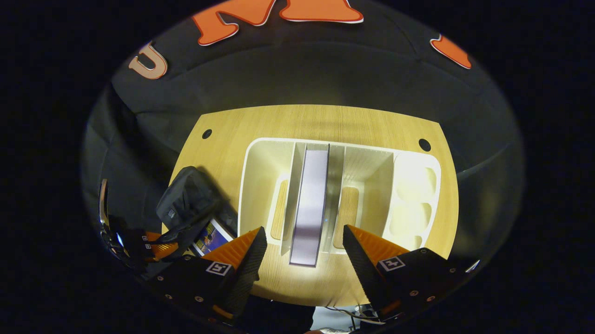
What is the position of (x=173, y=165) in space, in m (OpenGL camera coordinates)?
(-0.944, 0.056, -0.827)

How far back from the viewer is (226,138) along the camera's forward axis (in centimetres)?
52.7

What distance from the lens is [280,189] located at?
1.315 ft

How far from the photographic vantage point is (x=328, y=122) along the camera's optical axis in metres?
0.46

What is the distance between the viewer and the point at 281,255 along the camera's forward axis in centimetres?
24.2

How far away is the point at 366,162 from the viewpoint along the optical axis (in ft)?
0.86

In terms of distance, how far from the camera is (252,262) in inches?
3.57

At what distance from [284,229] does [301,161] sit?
149mm

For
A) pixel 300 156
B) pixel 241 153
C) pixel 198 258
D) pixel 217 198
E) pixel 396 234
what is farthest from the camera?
pixel 241 153

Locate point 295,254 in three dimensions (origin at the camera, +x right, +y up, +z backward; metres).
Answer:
(-0.004, -0.097, -0.133)

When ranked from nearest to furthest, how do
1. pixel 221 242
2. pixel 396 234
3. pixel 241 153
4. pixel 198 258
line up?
1. pixel 198 258
2. pixel 396 234
3. pixel 221 242
4. pixel 241 153

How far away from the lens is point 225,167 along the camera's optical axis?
47.2 cm

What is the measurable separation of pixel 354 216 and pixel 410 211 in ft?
0.53

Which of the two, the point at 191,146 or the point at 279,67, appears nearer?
the point at 279,67

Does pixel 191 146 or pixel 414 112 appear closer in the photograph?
pixel 414 112

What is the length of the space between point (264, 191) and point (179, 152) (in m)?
1.00

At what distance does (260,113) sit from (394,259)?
612mm

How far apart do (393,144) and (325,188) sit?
1.219ft

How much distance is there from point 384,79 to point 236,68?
15.89 inches

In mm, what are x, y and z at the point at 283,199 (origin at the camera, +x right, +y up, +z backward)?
(-41, -83, -392)

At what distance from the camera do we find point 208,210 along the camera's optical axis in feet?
1.12

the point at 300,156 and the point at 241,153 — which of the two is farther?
the point at 241,153

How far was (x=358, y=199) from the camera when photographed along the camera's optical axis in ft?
1.17
